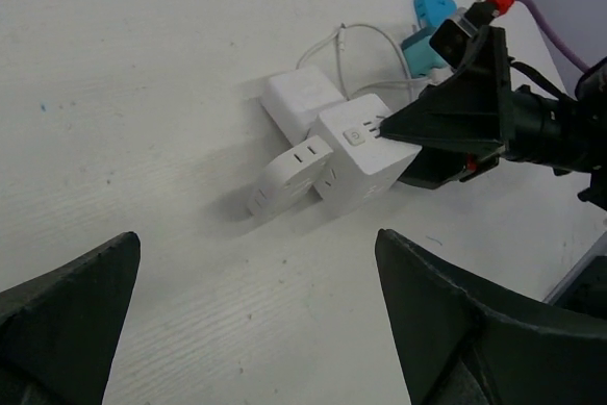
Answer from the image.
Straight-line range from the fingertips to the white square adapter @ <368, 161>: 13.9 centimetres.
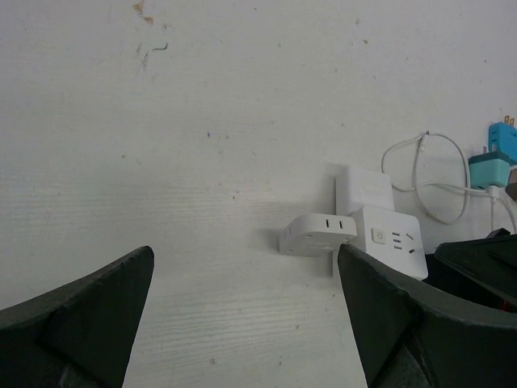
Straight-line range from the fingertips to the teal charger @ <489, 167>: 40.9 centimetres.
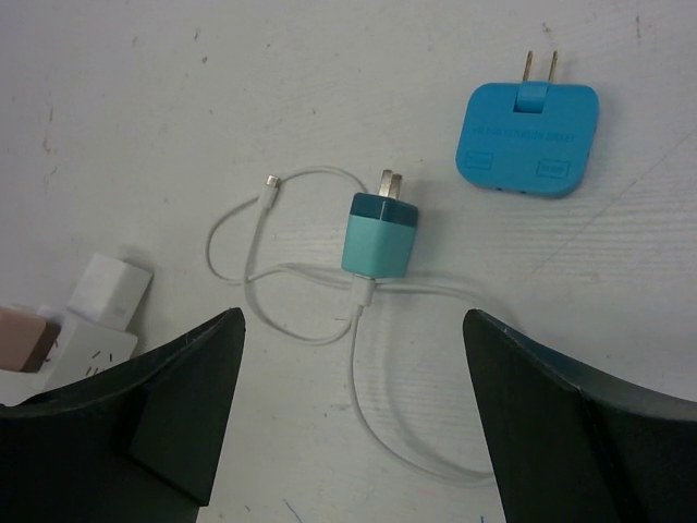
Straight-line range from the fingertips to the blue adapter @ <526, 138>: 13.8 centimetres.
